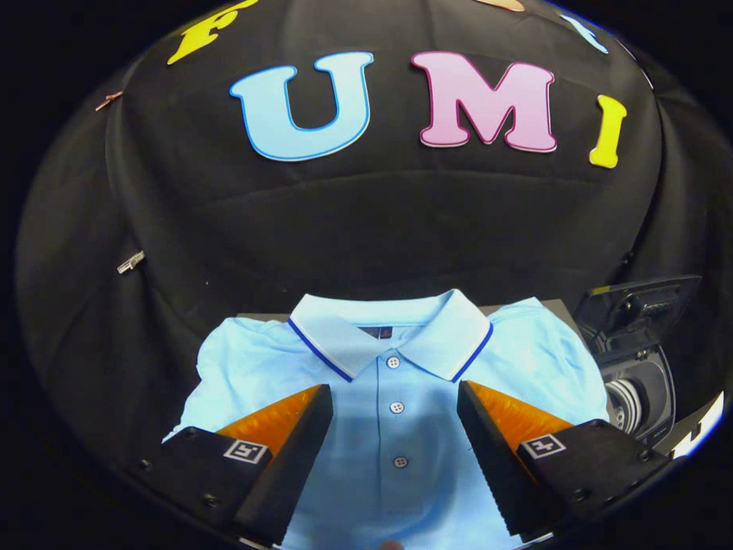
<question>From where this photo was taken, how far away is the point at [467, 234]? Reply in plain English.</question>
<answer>Along the camera's viewing axis, the point at [467, 234] is 65.3 cm out.</answer>
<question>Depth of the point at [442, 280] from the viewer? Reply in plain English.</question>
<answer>Relative to the camera, the point at [442, 280] sits at a depth of 76.2 cm.</answer>
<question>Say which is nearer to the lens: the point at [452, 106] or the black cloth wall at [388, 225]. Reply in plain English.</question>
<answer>Looking at the point at [452, 106] and the black cloth wall at [388, 225], the camera sits closer to the point at [452, 106].</answer>
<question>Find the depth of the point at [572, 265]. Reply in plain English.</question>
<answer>Along the camera's viewing axis, the point at [572, 265] is 69.5 cm out.</answer>
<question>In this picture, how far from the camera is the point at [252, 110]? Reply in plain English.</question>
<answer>The distance from the camera to the point at [252, 110] is 41.6 cm.</answer>
